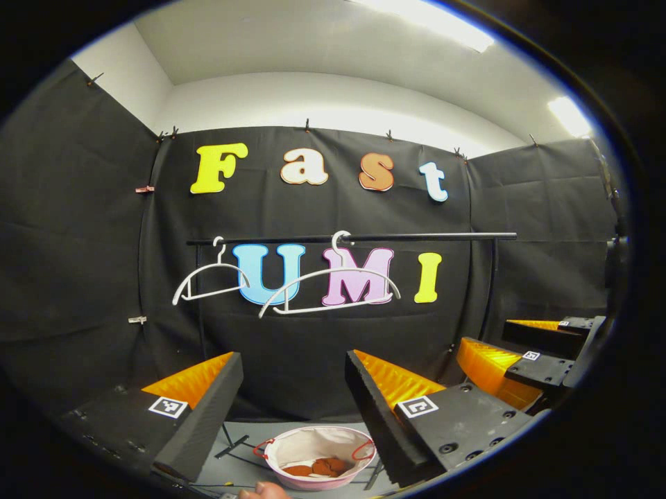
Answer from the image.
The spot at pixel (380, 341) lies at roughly 108 centimetres from the camera.
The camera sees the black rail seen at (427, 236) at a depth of 48 centimetres.
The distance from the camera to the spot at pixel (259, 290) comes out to 95 centimetres.
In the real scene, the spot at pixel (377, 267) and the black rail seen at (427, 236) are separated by 64 centimetres, point to point.
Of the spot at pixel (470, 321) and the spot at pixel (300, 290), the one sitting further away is the spot at pixel (470, 321).
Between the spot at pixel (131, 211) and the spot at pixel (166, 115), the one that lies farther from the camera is the spot at pixel (166, 115).
